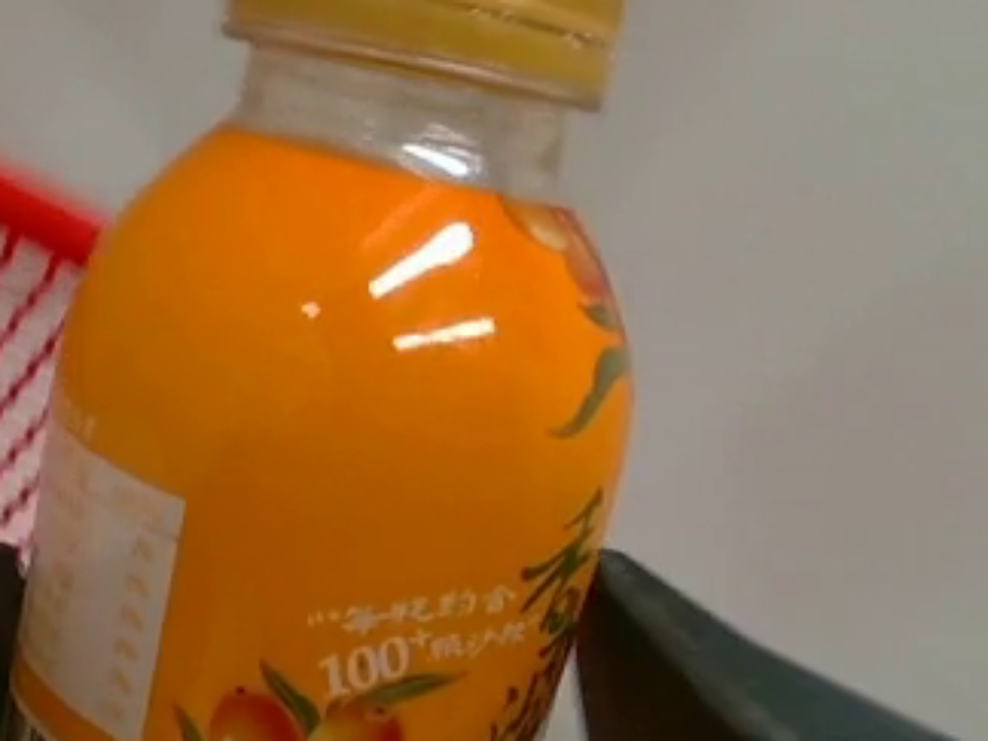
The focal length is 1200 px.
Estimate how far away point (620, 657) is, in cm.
12.2
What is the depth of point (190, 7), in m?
0.483
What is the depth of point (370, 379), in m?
0.111
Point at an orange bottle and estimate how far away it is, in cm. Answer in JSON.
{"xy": [327, 458], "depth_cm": 11.2}
